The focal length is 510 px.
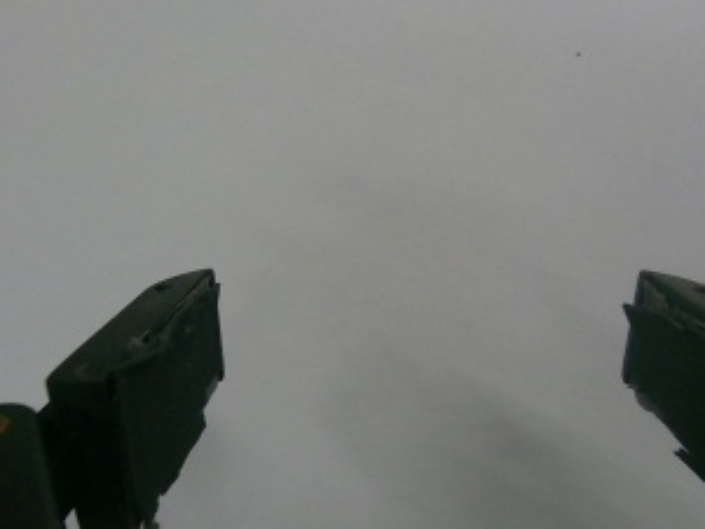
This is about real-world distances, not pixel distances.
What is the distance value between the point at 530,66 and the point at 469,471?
0.164 metres

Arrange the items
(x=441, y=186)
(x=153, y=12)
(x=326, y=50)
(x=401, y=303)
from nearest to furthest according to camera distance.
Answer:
1. (x=401, y=303)
2. (x=441, y=186)
3. (x=326, y=50)
4. (x=153, y=12)

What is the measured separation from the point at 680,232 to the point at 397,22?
0.147 m

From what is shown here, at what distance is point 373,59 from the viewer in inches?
8.34

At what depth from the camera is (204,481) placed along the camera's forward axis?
0.124m

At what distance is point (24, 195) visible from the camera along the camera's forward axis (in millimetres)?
175

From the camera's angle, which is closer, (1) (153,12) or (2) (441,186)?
(2) (441,186)

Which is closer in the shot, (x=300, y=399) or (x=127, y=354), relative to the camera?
(x=127, y=354)

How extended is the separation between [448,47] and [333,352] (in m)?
0.146

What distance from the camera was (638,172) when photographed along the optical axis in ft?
0.568

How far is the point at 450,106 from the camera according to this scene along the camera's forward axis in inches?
7.66

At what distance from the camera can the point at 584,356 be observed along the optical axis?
0.137 metres

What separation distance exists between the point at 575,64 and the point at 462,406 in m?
0.157

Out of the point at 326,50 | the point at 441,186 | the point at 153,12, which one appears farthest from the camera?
the point at 153,12

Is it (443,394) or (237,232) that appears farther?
(237,232)

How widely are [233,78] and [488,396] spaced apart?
6.18 inches

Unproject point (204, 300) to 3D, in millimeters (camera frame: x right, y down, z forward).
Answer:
(-25, 6, 89)

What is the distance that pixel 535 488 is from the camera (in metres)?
0.119

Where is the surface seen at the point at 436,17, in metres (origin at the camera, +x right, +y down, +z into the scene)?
(0.038, -0.112, 0.229)

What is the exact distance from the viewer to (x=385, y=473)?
0.402 ft

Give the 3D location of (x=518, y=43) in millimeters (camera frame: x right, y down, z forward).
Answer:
(72, -96, 217)

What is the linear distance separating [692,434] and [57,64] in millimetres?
249

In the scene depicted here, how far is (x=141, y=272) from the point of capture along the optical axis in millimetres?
157
